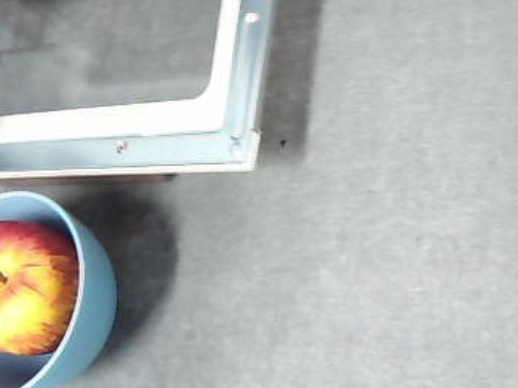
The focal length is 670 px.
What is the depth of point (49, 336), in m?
0.371
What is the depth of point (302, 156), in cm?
38.4
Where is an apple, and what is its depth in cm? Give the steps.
Location: (14, 271)
Edges: (0, 349), (22, 222)
Span in the image = √((22 − 0)² + (349 − 222)²) = 129 px
Physical span ≈ 7.1 cm
Depth = focal length × physical span / span in the image = 670 × 7.1 / 129 = 36.9 cm
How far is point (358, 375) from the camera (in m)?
0.345
